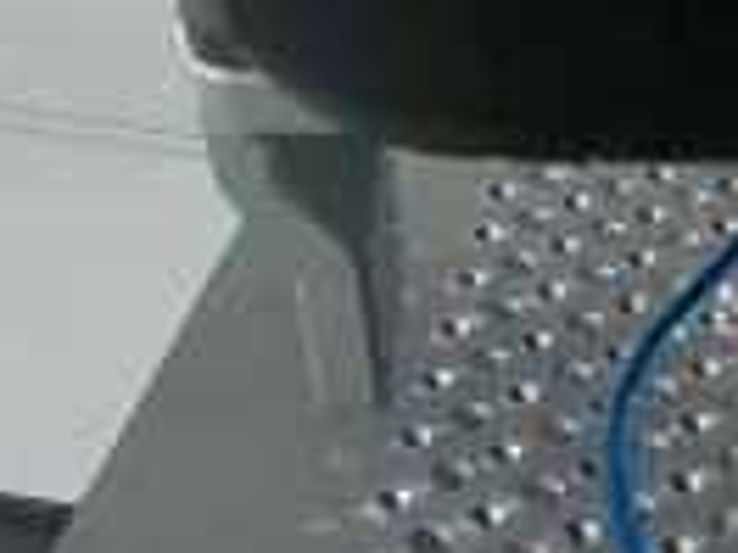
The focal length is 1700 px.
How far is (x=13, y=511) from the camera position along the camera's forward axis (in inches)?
15.87

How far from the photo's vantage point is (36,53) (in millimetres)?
1689

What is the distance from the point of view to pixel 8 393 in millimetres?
1463

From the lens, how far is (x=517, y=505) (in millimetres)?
360

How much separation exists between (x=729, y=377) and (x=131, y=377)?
1.127m

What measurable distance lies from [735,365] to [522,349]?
0.051 m

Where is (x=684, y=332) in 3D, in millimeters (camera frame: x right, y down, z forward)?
(77, 14, 408)

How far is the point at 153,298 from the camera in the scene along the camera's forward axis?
156.5 cm

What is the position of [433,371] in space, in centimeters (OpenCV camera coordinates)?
(1.5, 2.2, 39.6)

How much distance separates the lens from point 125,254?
1.613 meters

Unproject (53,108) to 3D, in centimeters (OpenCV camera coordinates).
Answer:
(-31.0, -16.6, 172.8)

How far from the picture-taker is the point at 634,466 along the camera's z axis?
36.9 centimetres

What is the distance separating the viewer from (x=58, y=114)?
1.729 meters

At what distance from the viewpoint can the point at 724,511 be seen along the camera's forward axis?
0.359m
